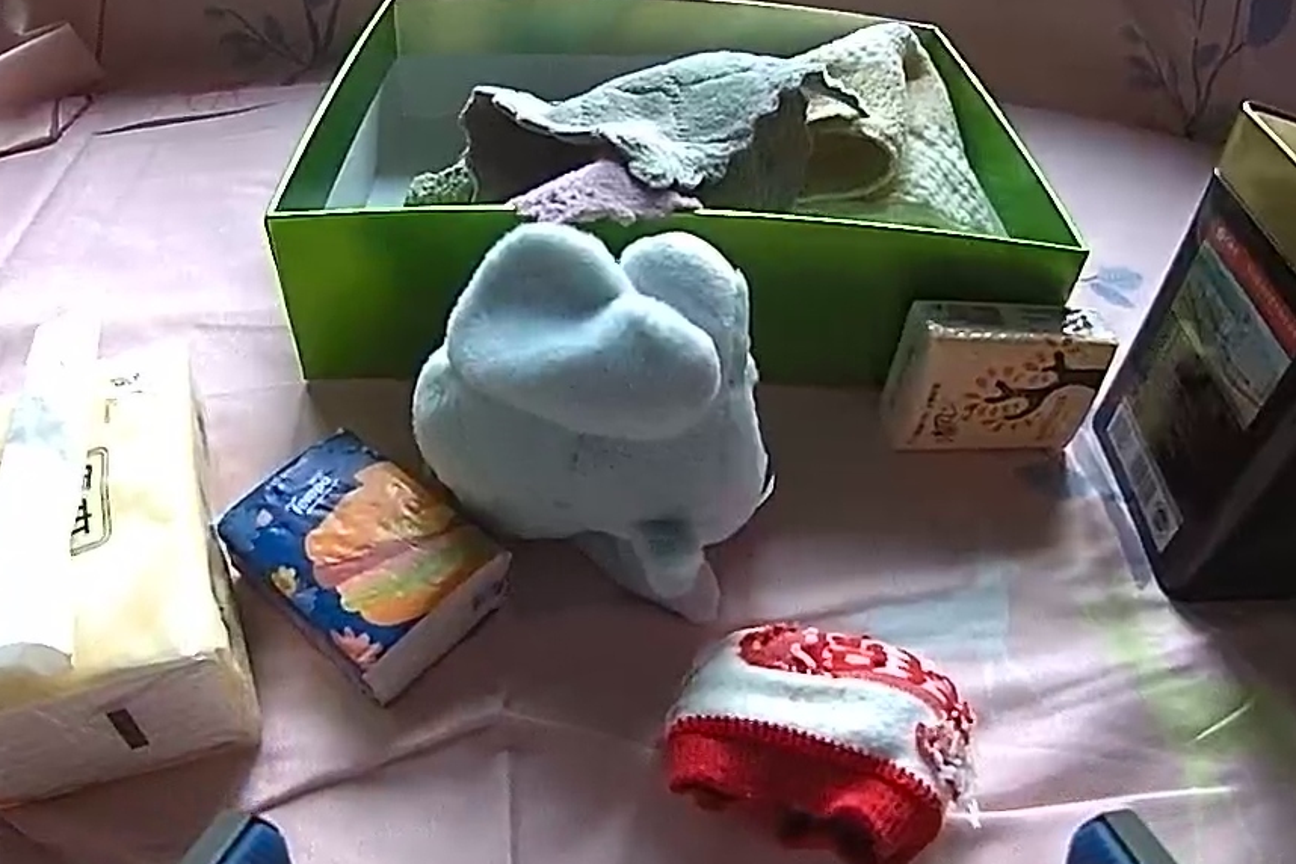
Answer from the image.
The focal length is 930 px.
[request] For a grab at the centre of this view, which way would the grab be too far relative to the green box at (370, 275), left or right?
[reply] right
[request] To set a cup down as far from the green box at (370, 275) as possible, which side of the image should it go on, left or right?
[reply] right
